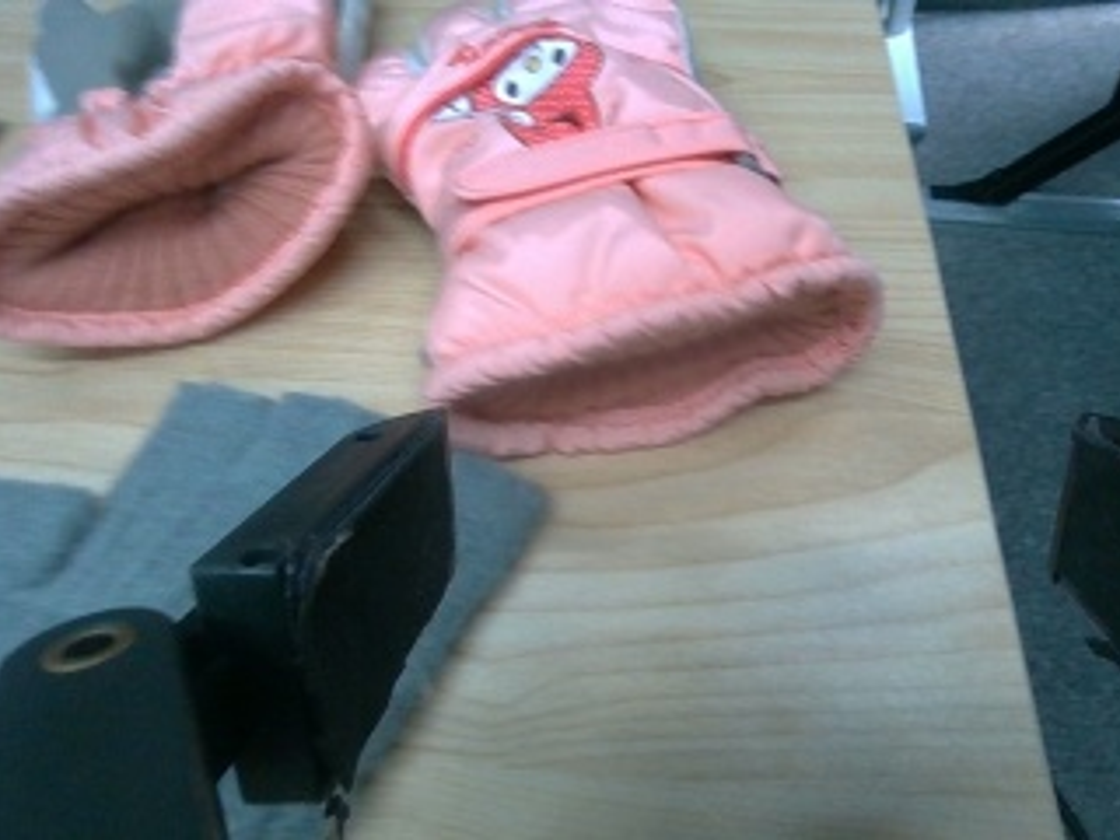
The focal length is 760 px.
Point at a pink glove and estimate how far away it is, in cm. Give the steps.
Pixel: (169, 201)
Edge pixels: (9, 334), (331, 64)
Apparent span = √((331 - 9)² + (334 - 64)²) = 420 px
Physical span ≈ 10.0 cm
Depth = focal length × physical span / apparent span = 760 × 10.0 / 420 = 18.1 cm
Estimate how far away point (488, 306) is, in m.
0.150
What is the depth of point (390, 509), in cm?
7.8
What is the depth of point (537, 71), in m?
0.205
